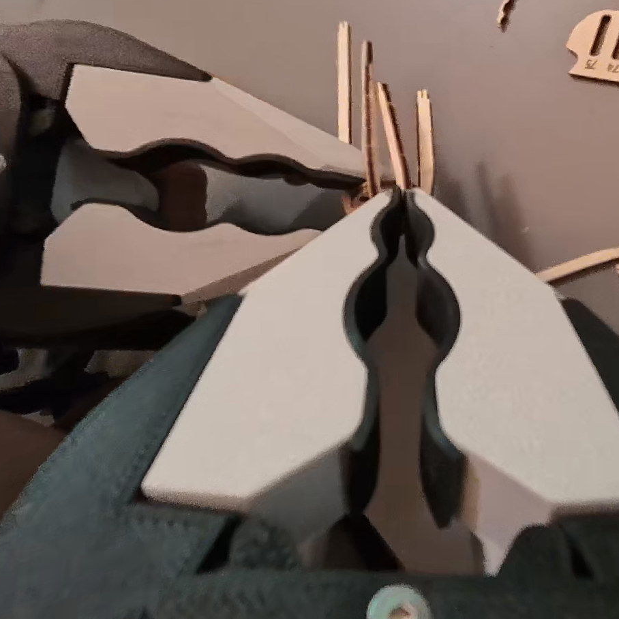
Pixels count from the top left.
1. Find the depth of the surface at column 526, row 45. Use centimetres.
17.2 cm
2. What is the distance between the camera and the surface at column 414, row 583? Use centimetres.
5.6 cm
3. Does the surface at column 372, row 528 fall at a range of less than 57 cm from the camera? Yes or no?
Yes
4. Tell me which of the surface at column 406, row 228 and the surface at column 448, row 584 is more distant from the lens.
The surface at column 406, row 228
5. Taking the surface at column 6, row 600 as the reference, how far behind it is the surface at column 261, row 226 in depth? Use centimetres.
20.7 cm
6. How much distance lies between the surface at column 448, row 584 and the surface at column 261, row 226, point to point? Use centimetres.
23.0 cm
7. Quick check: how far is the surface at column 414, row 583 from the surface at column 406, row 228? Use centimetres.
8.3 cm
